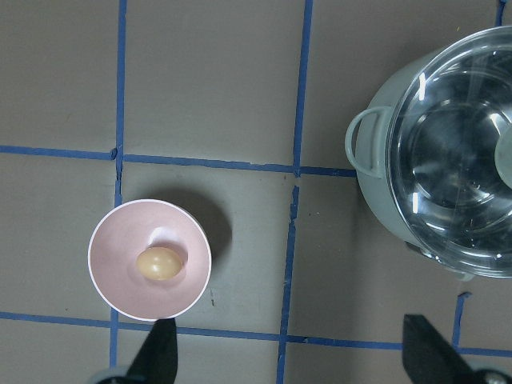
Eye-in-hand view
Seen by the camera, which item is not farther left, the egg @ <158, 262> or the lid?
the lid
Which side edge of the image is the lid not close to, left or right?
left
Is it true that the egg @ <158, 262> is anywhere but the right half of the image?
yes
